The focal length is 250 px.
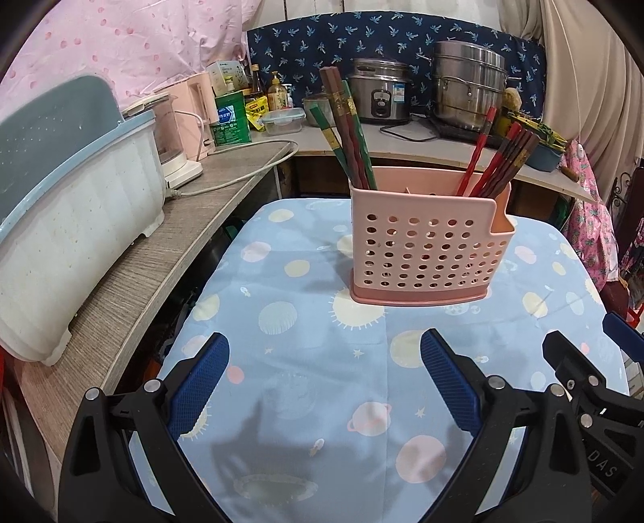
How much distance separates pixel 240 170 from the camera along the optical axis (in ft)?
1.557

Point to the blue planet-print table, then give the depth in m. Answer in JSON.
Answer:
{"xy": [306, 322], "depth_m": 0.277}

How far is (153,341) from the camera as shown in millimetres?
471

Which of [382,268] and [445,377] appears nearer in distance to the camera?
[445,377]

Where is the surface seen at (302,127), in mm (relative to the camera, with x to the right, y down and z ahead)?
(-77, -491, 815)

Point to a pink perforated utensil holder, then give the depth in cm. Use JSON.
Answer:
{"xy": [427, 254], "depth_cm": 23.0}

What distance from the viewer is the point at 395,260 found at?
24.3 cm

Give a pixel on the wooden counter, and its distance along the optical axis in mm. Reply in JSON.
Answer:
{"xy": [133, 278], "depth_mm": 261}

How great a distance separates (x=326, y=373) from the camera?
23.0 centimetres

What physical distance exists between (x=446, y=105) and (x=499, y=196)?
0.648 meters

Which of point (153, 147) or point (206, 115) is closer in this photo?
point (153, 147)

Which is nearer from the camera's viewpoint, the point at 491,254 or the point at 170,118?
the point at 491,254

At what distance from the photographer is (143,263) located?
281 millimetres

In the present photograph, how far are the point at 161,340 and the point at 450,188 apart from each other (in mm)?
635

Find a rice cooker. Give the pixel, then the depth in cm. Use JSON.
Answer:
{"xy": [380, 97], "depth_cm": 71.3}

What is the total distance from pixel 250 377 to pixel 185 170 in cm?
45.9

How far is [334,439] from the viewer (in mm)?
180

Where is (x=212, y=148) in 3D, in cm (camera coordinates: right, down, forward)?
(-31.8, -32.5, 61.2)

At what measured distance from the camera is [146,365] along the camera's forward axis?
40.6 cm

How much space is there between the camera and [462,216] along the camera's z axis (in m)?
0.196

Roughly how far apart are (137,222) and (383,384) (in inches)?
14.96
